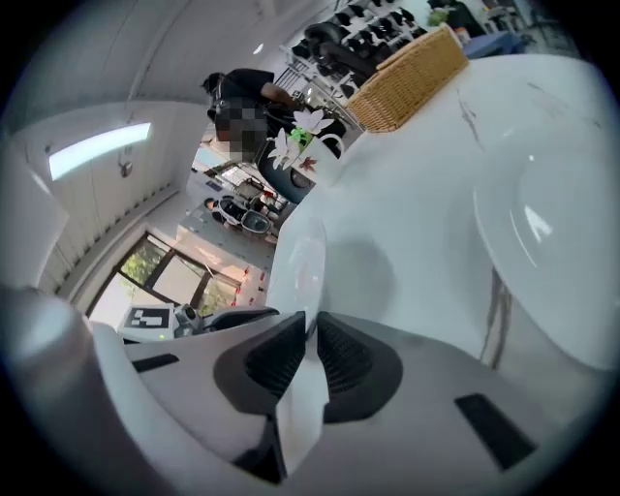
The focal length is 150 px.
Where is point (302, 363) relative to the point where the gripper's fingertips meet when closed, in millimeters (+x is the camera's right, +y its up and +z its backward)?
(-4, -74, -21)

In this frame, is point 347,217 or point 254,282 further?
point 254,282

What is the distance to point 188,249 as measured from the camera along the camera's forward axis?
2222 mm

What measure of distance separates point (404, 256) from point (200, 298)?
124.23 inches

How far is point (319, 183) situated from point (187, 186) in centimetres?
414.0

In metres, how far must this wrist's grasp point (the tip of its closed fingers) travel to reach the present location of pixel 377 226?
0.110

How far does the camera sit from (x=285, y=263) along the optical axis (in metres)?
0.295

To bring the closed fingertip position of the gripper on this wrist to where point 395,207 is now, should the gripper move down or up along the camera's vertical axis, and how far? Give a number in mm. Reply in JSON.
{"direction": "up", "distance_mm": 89}

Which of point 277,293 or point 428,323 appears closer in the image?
point 428,323

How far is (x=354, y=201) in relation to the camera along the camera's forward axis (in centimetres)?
20.6

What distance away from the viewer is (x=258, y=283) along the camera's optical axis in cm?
239.8

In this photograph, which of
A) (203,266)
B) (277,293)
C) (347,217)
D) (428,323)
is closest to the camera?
(428,323)

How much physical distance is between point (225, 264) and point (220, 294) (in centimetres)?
61.7

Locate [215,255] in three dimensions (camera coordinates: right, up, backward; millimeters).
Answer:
(-1717, -223, -2304)

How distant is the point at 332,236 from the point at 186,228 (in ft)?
9.048

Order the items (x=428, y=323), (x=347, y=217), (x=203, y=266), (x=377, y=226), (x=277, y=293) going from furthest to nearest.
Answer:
(x=203, y=266) → (x=277, y=293) → (x=347, y=217) → (x=377, y=226) → (x=428, y=323)

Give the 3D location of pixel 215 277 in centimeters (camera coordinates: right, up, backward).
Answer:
(-191.7, -68.8, -253.8)

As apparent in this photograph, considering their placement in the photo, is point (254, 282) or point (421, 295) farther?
point (254, 282)

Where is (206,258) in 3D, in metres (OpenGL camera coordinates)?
(-1.958, -0.287, -2.354)

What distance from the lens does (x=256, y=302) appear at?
222.4 cm

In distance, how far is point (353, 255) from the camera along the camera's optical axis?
15.3 cm

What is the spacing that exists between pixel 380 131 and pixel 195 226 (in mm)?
2835

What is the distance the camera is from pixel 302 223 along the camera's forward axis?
0.335 metres

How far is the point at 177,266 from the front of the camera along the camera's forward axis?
2160 millimetres

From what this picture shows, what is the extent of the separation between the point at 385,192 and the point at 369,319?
5.50 inches

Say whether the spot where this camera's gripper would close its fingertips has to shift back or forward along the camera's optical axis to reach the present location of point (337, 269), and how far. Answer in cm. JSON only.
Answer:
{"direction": "forward", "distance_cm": 5.3}

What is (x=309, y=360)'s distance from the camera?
12.3 centimetres
